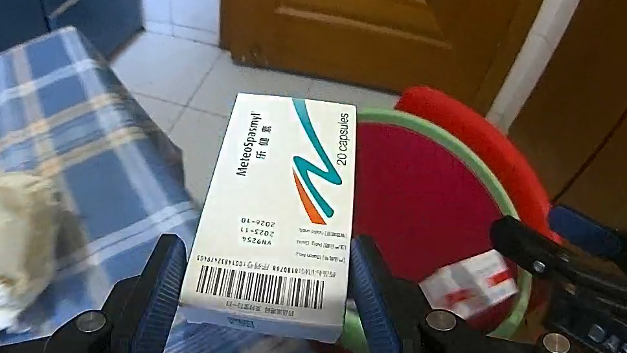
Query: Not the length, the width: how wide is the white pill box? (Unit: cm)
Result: 4.8
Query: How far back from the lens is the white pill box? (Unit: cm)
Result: 11.6
